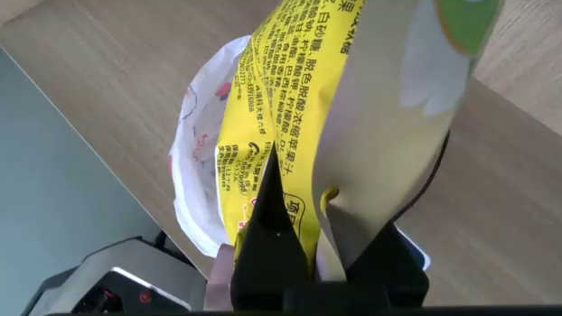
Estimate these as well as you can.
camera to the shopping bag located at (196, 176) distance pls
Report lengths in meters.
Seen from the camera, the shopping bag located at (196, 176) lies at a depth of 0.314 meters.

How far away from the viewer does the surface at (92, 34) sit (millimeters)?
The z-distance from the camera to the surface at (92, 34) is 485 millimeters.

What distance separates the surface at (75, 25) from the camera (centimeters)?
The range from the camera to the surface at (75, 25) is 49.2 centimeters.

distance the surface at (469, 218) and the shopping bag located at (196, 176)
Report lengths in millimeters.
The distance from the surface at (469, 218) to the shopping bag located at (196, 176) is 346 millimeters.

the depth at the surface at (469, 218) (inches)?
The surface at (469, 218) is at a depth of 14.9 inches.

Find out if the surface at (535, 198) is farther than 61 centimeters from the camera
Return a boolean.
False

